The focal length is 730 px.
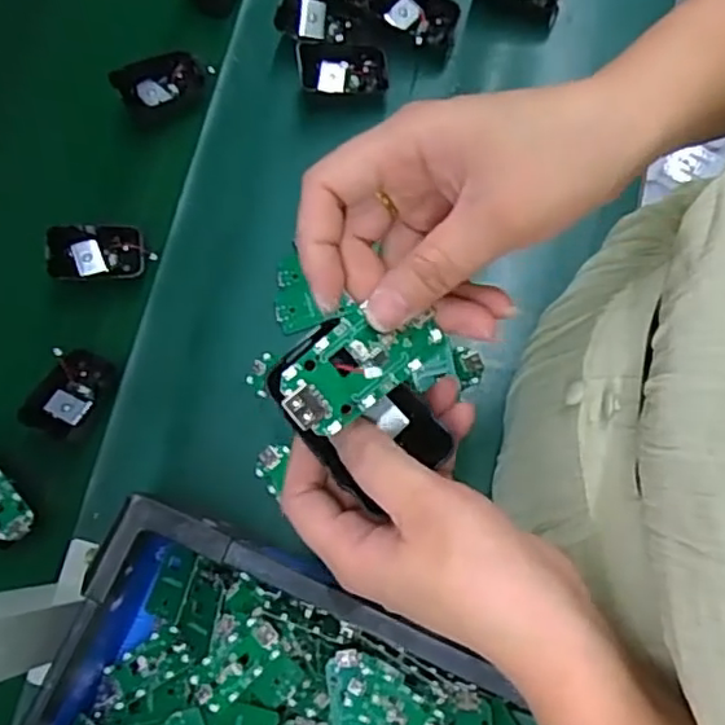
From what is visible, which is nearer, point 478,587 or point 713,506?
point 713,506

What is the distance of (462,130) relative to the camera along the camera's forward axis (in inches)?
9.25

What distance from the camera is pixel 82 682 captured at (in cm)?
48.0

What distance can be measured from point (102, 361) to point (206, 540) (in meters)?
0.191

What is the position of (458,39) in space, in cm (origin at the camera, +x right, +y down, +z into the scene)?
(7.8, -26.0, 58.7)

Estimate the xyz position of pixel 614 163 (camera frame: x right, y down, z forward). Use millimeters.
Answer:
(83, -66, 241)

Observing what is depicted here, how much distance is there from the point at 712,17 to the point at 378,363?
0.167 m

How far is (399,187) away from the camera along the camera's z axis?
0.253m

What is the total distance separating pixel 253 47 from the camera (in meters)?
0.606

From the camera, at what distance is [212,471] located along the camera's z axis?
536 mm

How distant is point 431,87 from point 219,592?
0.416 m

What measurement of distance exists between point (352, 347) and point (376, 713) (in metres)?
0.285

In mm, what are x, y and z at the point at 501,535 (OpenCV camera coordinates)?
(46, 57, 240)

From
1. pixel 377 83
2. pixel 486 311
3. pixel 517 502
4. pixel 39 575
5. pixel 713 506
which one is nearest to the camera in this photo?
pixel 713 506

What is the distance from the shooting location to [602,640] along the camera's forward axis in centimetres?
23.7

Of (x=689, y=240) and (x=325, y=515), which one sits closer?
(x=689, y=240)

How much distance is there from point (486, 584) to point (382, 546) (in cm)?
3.8

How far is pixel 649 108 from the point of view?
0.241 metres

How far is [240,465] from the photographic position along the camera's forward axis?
534 mm

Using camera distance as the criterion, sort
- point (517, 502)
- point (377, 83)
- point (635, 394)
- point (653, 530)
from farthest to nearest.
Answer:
1. point (377, 83)
2. point (517, 502)
3. point (635, 394)
4. point (653, 530)

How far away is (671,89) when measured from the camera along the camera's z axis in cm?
24.3

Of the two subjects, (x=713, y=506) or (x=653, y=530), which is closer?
(x=713, y=506)
